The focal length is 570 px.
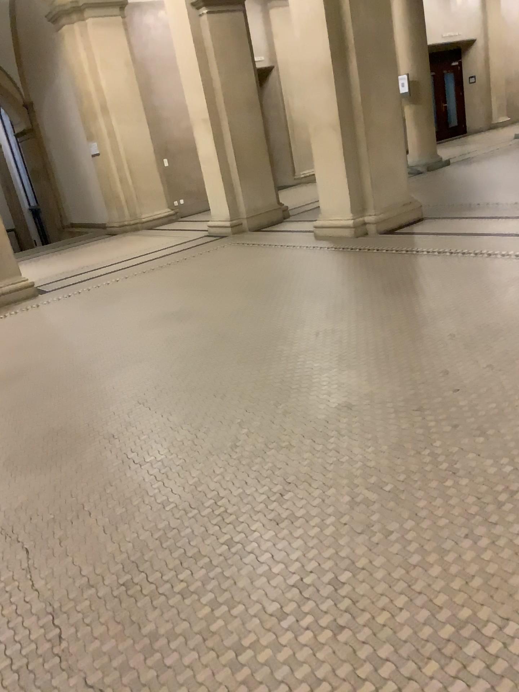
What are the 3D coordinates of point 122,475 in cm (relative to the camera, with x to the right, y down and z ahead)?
(-64, 64, 268)

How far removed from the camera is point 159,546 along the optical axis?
2.14m

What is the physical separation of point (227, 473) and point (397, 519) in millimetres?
803

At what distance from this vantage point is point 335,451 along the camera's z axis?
2514mm

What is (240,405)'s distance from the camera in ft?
10.3

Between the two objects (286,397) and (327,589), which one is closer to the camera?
(327,589)

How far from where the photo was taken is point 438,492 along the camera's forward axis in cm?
212

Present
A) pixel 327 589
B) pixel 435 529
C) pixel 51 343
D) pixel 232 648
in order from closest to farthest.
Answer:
pixel 232 648 < pixel 327 589 < pixel 435 529 < pixel 51 343

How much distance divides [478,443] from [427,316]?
1.64m

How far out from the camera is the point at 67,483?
107 inches

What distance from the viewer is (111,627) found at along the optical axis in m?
1.81

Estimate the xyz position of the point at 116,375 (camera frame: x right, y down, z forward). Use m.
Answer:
(-0.98, 0.26, 3.94)

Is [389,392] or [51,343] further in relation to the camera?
[51,343]

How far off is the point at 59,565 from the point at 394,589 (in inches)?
48.8

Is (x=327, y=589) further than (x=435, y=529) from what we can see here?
No

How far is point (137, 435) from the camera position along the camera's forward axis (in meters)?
3.04

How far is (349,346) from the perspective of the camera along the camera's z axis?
3.65 meters

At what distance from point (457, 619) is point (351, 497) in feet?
2.15

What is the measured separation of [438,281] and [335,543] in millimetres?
3031

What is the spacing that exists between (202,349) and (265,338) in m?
0.45

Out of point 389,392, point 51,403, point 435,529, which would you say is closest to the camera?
point 435,529

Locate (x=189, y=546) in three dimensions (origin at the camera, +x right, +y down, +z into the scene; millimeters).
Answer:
(-254, 766, 2111)

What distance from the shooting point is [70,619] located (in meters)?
1.89
